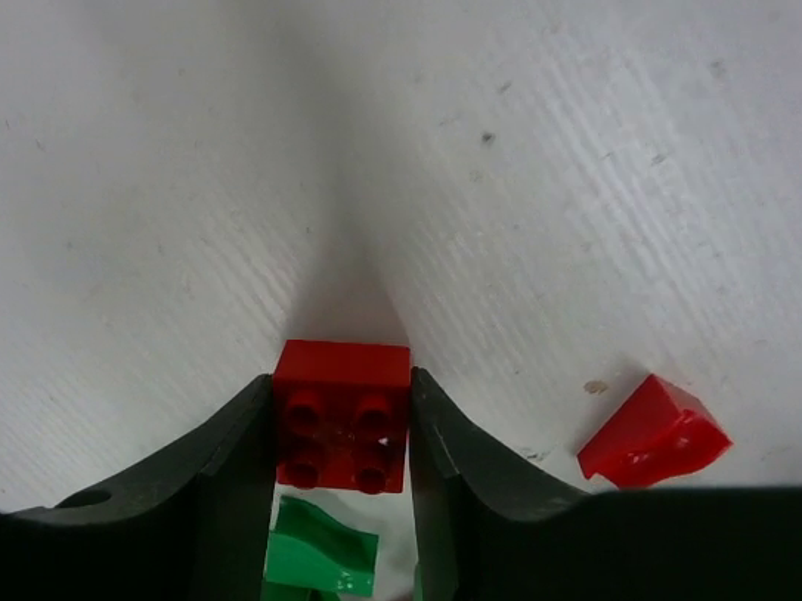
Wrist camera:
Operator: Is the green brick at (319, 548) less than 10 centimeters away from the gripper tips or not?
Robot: Yes.
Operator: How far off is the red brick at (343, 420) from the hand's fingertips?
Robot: 0.012 meters.
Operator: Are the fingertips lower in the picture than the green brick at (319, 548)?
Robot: No.
